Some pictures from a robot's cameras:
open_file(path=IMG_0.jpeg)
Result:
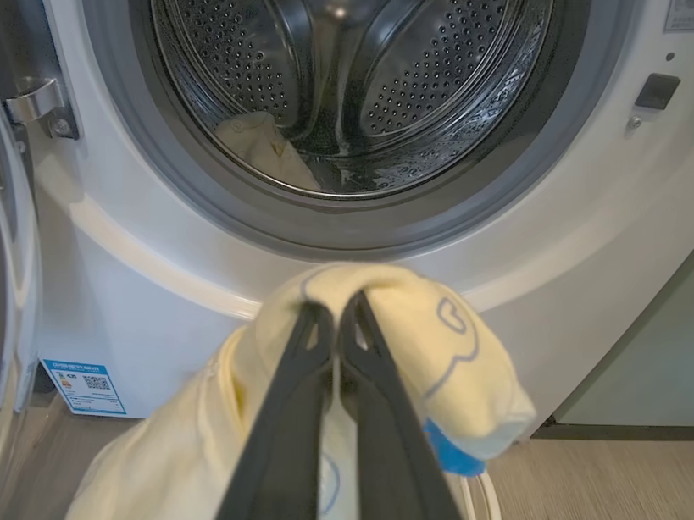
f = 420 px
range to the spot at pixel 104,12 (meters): 0.235
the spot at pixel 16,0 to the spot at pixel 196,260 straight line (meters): 0.219
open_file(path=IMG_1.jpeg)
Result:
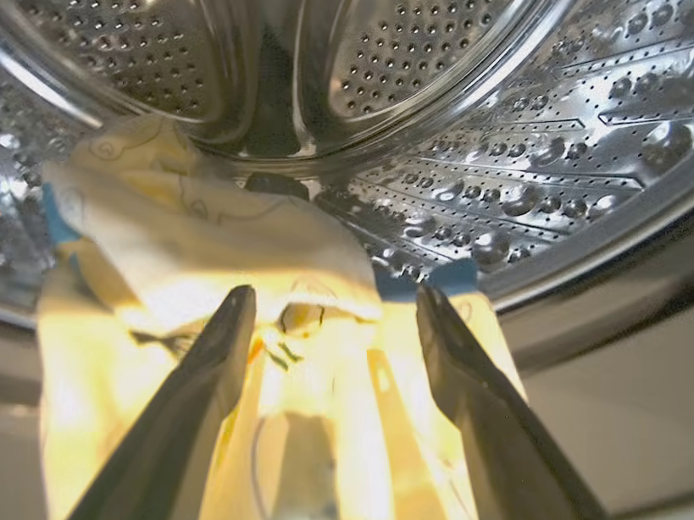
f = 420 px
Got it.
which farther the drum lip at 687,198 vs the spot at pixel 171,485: drum lip at 687,198
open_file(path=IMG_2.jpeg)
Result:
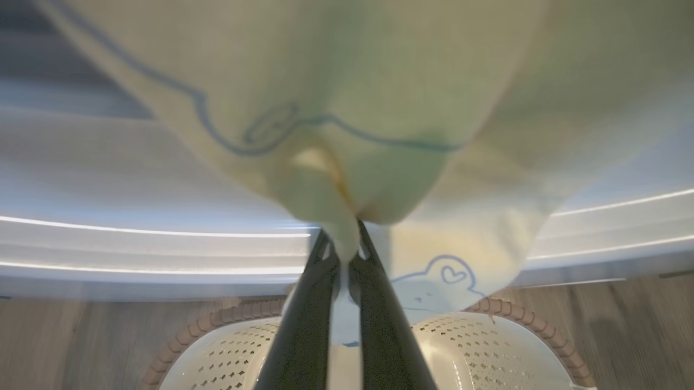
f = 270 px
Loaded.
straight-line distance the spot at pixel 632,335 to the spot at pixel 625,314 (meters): 0.026
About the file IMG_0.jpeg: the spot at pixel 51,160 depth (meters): 0.300
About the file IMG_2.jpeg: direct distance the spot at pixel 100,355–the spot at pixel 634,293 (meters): 0.667
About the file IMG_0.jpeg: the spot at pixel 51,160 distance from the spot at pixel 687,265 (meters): 0.527
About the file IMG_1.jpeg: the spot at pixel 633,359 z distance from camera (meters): 0.122
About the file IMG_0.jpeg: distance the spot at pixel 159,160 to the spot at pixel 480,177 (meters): 0.253
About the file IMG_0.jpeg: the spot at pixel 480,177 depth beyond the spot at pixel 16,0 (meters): 0.119
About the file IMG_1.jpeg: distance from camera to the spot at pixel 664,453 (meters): 0.109
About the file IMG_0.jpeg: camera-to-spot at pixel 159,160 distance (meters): 0.305
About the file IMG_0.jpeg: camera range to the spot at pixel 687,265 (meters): 0.357
